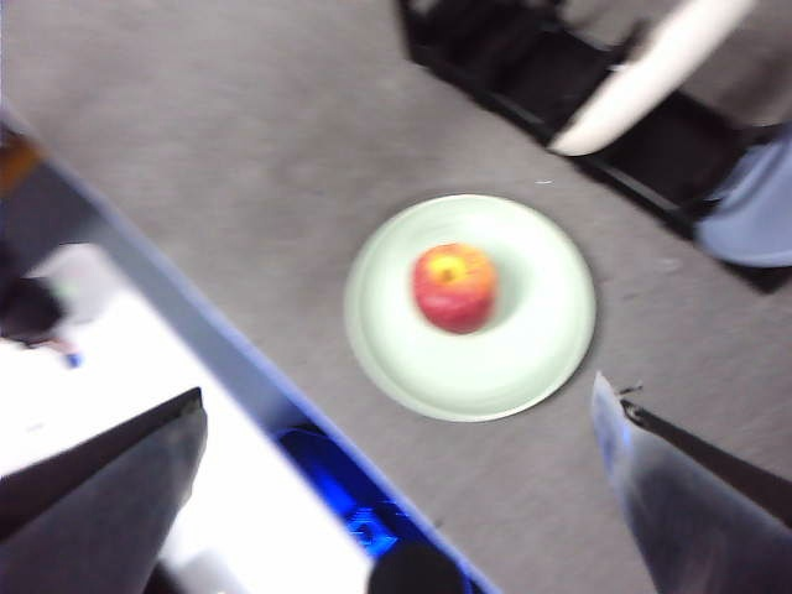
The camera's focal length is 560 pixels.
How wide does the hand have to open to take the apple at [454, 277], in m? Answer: 0.065 m.
